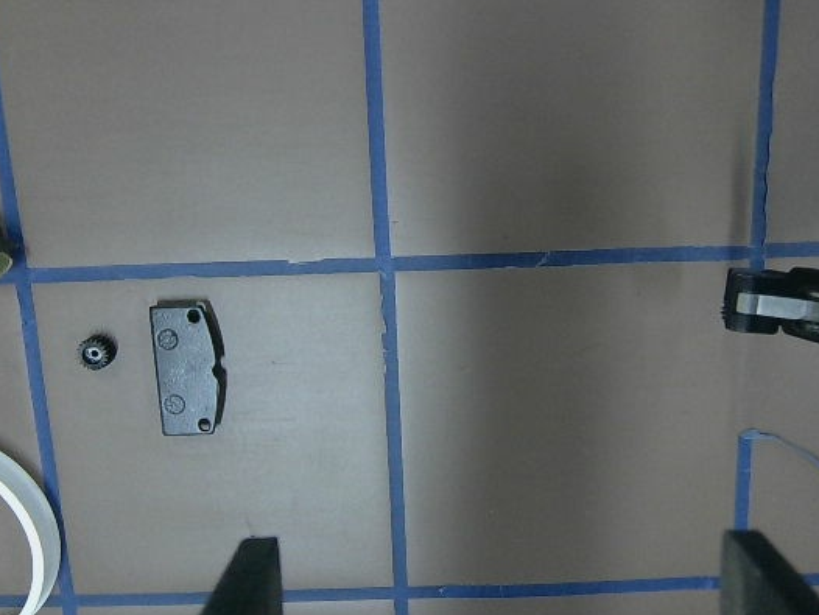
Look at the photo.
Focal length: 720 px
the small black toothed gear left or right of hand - left
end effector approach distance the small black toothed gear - 31 centimetres
